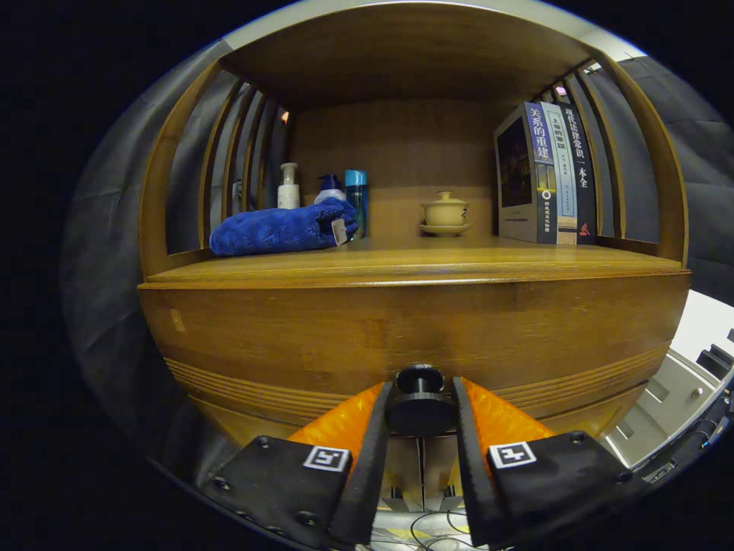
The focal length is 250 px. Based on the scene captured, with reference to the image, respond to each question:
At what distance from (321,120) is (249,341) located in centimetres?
56.0

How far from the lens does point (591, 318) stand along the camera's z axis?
0.119 meters

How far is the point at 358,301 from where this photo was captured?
143 mm

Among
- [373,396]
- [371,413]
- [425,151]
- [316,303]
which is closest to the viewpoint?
[371,413]

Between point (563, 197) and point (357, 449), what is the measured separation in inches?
14.40

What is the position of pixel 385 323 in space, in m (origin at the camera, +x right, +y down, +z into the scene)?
(0.010, 0.032, 0.143)

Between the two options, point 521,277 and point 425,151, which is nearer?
point 521,277

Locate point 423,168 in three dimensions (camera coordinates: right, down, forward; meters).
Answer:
(0.106, -0.254, 0.465)

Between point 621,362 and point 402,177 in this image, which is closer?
point 621,362

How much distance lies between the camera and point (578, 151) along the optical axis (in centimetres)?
21.6

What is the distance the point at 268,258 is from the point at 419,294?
17.1cm

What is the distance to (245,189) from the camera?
0.369 metres

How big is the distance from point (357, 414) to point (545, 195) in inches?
13.20

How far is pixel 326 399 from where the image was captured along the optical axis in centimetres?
15.9

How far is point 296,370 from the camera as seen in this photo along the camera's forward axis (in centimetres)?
16.0

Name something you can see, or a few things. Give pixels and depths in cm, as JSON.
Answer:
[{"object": "wooden countertop", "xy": [414, 264], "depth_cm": 14.8}, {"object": "blue folded towel", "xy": [280, 228], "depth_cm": 26.7}, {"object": "saucer", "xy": [445, 231], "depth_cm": 39.7}, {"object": "round dark knob", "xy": [420, 402], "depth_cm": 10.7}]

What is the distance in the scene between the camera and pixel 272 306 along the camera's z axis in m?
0.153

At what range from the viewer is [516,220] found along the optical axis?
32.8cm
